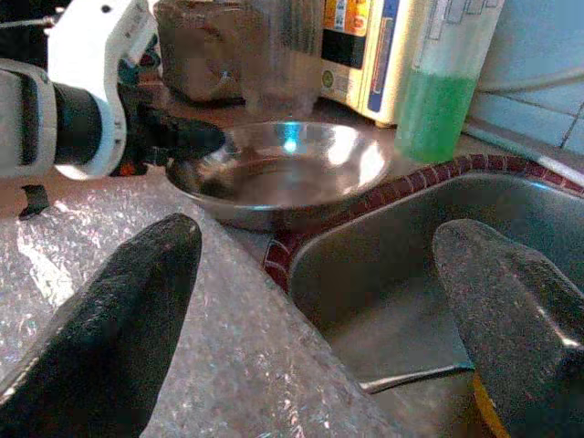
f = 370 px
**Estimate, in the real 3D scene, the distance from point (267, 403) to point (144, 217).**
14.9 cm.

**Point (267, 403) — depth?**
13.5 cm.

**Tell me the distance between the camera and point (171, 225).**
9.0 cm.

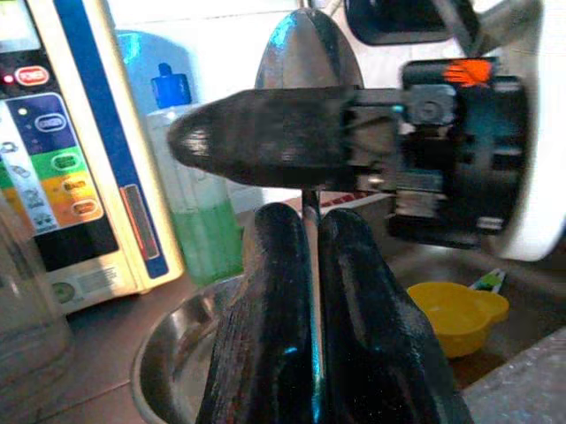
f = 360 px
**Estimate, in the real 3D scene, the distance from point (42, 101) to point (8, 224).**
9.3 cm.

**Point (132, 325) — depth?**
31.0 cm.

**Tell me the distance between the camera and point (105, 148).**
28.6 cm.

